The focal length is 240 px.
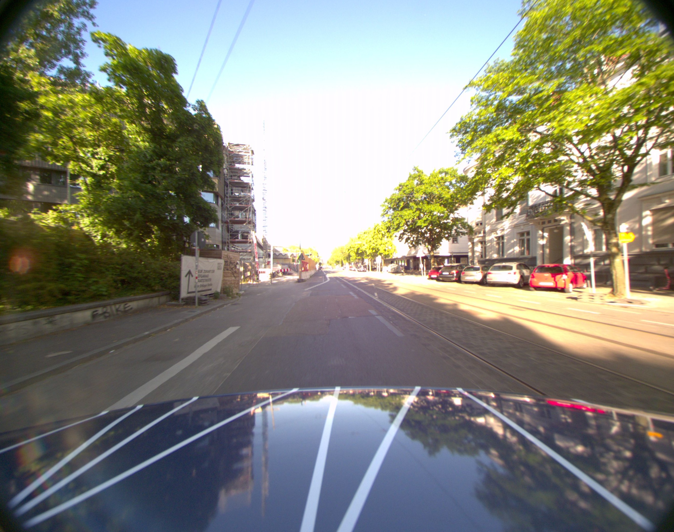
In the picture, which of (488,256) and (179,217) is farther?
(488,256)

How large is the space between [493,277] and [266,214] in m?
29.5

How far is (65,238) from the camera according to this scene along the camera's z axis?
280 inches

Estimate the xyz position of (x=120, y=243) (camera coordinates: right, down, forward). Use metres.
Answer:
(-8.69, -1.00, 9.45)

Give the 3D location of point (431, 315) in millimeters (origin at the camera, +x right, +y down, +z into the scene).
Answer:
(3101, 1569, 7923)

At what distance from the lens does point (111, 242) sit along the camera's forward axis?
989 centimetres

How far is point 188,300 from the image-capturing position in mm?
9695

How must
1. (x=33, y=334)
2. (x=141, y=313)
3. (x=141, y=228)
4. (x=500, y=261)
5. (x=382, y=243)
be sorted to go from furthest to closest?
(x=382, y=243) → (x=500, y=261) → (x=141, y=228) → (x=141, y=313) → (x=33, y=334)

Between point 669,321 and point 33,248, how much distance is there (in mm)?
17753

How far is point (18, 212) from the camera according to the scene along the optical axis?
18.2 ft

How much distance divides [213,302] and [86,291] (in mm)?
4689

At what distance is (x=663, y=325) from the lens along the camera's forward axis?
6687mm

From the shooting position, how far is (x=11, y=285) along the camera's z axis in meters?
5.58

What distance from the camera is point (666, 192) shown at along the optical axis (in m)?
12.1

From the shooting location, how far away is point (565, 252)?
54.6 ft

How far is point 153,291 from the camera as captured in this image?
8.74 meters

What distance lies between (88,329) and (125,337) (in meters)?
1.58

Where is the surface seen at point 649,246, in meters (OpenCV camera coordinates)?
(16.79, -1.18, 12.77)

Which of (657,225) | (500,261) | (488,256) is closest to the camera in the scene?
(657,225)

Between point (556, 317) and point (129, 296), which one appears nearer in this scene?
point (556, 317)

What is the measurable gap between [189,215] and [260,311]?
654 centimetres

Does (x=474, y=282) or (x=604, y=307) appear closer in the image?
(x=604, y=307)

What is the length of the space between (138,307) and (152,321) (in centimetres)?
124
